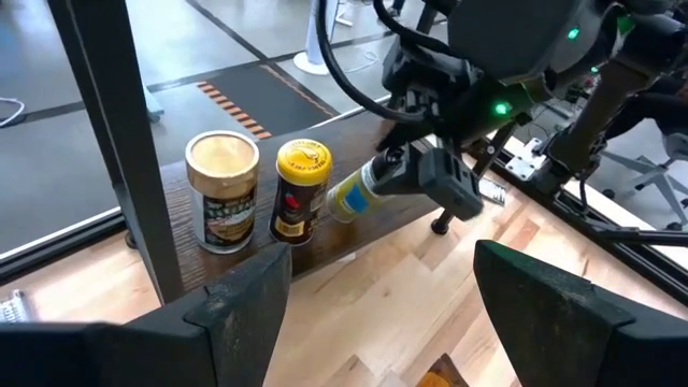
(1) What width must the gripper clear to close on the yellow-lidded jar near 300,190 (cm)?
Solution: 4.5 centimeters
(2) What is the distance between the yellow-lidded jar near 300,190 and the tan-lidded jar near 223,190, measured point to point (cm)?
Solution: 6.7 centimeters
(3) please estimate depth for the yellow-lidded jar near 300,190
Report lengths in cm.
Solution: 31.7 centimeters
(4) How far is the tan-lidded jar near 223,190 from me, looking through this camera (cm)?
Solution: 29.0 centimeters
